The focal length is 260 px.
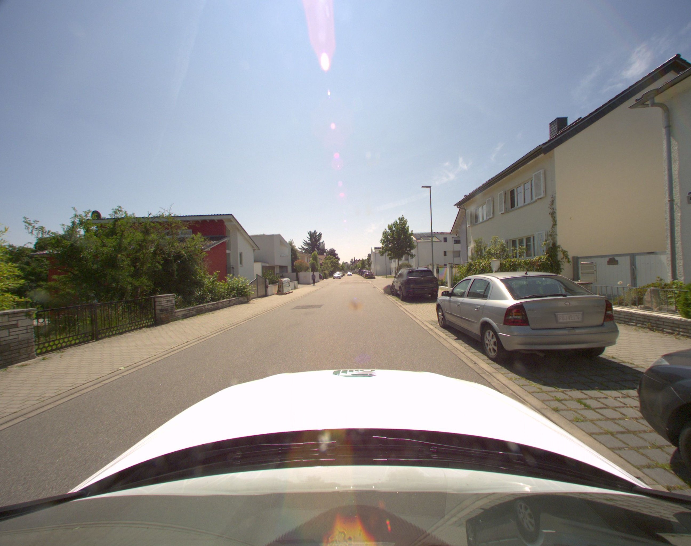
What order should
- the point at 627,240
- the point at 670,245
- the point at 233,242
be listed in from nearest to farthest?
the point at 670,245 → the point at 627,240 → the point at 233,242

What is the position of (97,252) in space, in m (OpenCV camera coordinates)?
(-8.54, -0.64, 8.72)

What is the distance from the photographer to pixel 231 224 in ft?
70.6

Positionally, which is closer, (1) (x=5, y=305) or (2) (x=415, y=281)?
(1) (x=5, y=305)

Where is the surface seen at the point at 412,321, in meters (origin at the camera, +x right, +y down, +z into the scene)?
(1.92, 1.52, 8.03)

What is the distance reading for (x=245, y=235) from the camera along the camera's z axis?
78.3 feet

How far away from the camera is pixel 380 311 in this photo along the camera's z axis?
10.2m

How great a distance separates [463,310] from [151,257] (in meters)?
11.3

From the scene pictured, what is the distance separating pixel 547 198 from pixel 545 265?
3274 millimetres

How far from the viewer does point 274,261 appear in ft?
113

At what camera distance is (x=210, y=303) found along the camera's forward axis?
11.4 meters

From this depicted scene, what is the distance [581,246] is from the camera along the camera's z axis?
11660mm

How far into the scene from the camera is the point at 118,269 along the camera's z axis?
31.0 feet

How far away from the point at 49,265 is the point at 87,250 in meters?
0.96

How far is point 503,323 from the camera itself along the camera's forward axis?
13.0ft

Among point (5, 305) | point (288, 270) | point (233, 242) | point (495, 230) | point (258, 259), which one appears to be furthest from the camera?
point (288, 270)

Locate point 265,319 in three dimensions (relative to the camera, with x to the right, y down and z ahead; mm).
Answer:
(-3046, 1701, 9280)

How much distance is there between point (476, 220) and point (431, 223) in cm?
329

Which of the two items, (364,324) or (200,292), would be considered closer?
(364,324)

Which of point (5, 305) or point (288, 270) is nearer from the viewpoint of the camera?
point (5, 305)

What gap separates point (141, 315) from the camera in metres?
9.09

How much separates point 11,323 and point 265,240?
30.3m

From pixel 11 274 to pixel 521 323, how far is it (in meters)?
8.81
